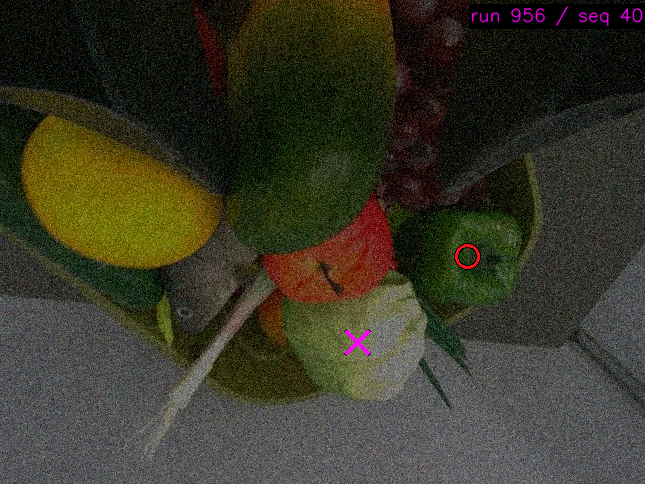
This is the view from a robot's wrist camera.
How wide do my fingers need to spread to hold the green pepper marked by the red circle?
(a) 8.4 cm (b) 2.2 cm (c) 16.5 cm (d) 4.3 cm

a

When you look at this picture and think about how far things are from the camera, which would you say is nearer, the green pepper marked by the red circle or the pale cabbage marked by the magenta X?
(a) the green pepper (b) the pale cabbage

b

